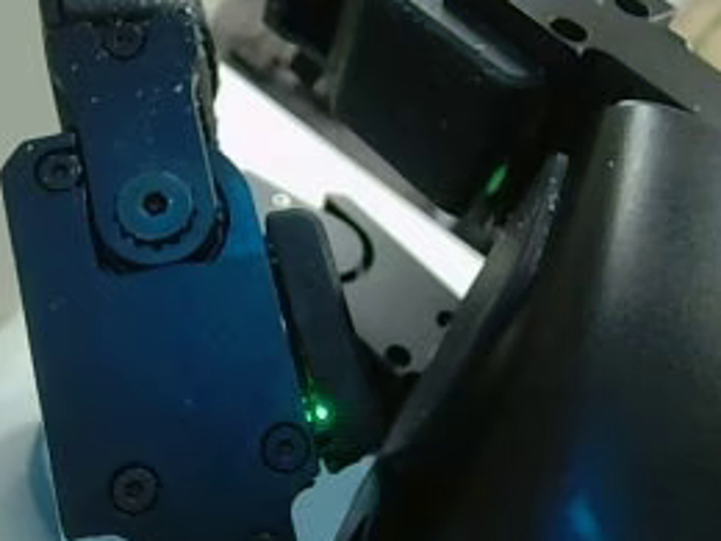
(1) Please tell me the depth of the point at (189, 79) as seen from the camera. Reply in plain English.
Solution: The camera is separated from the point at (189, 79) by 76 millimetres.
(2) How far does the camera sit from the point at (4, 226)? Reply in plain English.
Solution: The camera sees the point at (4, 226) at a depth of 225 millimetres.
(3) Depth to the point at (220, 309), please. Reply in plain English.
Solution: The point at (220, 309) appears at a camera distance of 72 millimetres.
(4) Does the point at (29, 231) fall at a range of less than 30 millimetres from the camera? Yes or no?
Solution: no
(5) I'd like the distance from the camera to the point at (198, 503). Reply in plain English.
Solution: The distance between the lens and the point at (198, 503) is 70 millimetres.
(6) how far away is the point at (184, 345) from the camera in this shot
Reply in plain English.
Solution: The estimated depth of the point at (184, 345) from the camera is 72 millimetres.
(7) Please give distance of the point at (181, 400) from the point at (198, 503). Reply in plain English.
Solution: The vector from the point at (181, 400) to the point at (198, 503) has a length of 9 millimetres.
